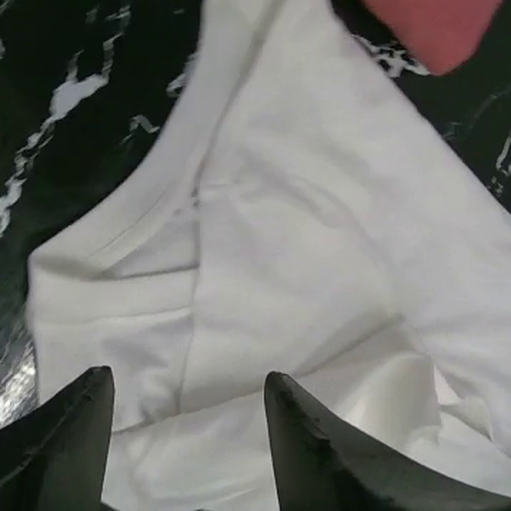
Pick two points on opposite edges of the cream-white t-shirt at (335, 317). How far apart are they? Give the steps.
Physical span: about 28.4 cm
Endpoints: (117, 508), (483, 189)
Span in the image = sqrt((483 - 117)^2 + (508 - 189)^2) = 486 px
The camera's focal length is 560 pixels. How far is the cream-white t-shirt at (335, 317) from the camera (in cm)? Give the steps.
Depth = focal length * physical span / span in the image = 560 * 28.4 / 486 = 32.7 cm
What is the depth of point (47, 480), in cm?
8.2
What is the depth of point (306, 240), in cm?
30.8
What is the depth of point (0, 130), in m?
0.250
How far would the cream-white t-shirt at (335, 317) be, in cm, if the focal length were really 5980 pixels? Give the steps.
Depth = focal length * physical span / span in the image = 5980 * 28.4 / 486 = 349.4 cm
